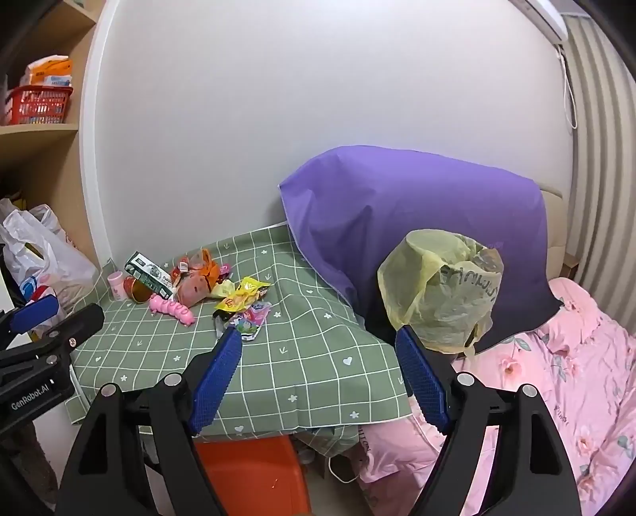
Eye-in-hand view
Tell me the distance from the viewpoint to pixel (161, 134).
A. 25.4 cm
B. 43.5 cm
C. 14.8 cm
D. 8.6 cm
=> B
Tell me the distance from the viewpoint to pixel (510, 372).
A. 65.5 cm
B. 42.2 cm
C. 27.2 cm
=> B
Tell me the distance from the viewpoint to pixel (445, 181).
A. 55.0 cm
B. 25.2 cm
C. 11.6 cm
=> A
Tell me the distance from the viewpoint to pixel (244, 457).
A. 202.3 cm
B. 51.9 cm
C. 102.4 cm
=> B
